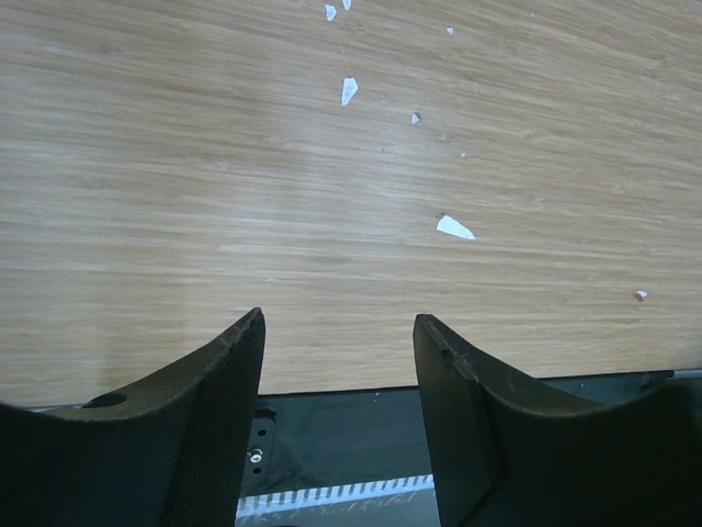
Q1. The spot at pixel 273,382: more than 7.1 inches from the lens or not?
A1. Yes

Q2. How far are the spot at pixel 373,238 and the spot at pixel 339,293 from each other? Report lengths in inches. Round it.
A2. Around 2 inches

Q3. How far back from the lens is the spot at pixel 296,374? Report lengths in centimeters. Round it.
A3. Around 33 centimeters

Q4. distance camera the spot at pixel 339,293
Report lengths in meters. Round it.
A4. Around 0.31 meters

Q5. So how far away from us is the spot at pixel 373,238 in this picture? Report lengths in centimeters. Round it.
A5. Around 30 centimeters

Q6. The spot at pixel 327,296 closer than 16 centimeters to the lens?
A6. No

